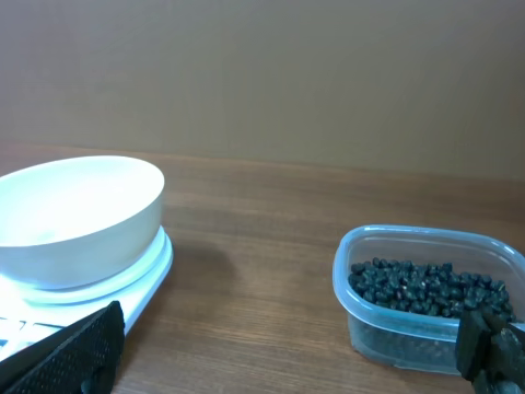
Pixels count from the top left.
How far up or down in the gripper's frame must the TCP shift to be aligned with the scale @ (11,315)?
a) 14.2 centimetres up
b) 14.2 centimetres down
b) 14.2 centimetres down
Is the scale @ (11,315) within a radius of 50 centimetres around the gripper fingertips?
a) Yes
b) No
a) Yes
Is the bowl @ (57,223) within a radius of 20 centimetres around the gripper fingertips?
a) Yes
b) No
b) No
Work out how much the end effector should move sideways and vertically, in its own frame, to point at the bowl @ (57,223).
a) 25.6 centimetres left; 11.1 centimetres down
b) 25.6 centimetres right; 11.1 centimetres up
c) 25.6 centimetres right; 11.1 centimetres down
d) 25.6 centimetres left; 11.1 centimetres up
a) 25.6 centimetres left; 11.1 centimetres down
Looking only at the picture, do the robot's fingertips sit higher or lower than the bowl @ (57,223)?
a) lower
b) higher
a) lower
